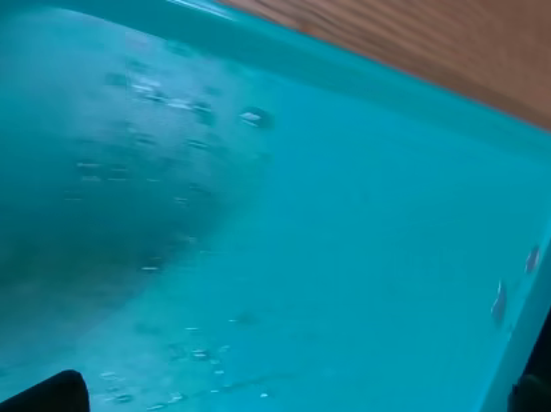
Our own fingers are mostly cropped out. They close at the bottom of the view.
Say how far the tool tip is from the wet tray seen at (271, 227). 4.7 inches
